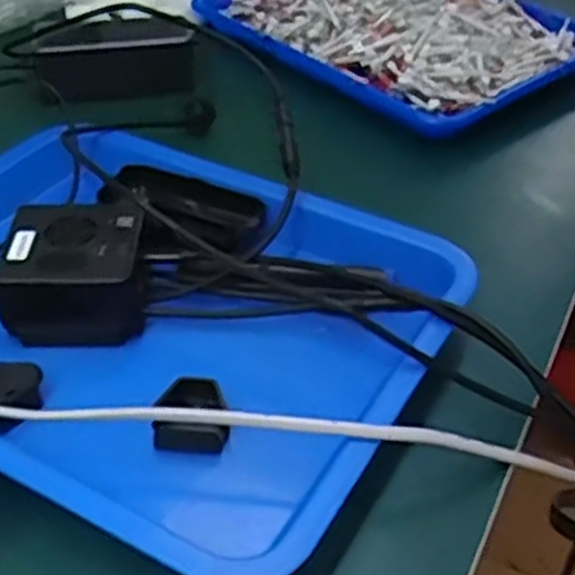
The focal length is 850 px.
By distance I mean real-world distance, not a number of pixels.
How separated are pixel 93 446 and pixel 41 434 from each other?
26 millimetres

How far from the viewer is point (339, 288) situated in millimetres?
485

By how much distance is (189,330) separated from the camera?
1.626ft

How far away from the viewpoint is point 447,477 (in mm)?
416

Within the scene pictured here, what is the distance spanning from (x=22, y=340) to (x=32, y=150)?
14.2 centimetres

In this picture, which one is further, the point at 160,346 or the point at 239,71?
the point at 239,71

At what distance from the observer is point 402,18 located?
2.380 feet

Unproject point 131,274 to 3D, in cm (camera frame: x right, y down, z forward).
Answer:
(-8.7, -0.7, 47.2)

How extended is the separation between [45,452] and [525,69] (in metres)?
0.499

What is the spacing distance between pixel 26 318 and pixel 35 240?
0.144 feet

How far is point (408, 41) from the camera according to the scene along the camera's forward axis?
707mm

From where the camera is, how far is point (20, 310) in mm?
470

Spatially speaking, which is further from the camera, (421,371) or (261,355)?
(261,355)

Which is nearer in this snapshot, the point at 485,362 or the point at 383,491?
the point at 383,491

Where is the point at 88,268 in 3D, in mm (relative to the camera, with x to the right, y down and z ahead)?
(-108, -11, 459)

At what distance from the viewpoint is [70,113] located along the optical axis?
721 millimetres

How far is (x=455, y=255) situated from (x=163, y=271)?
6.91 inches

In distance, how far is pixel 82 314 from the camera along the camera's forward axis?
0.474 metres

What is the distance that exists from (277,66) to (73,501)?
467 millimetres

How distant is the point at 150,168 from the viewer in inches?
22.84

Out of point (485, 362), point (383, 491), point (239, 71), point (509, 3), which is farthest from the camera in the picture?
point (509, 3)

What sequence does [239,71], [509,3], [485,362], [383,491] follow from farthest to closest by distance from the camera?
1. [509,3]
2. [239,71]
3. [485,362]
4. [383,491]

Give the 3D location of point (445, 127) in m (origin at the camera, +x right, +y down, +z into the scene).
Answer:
(0.119, -0.121, 0.638)
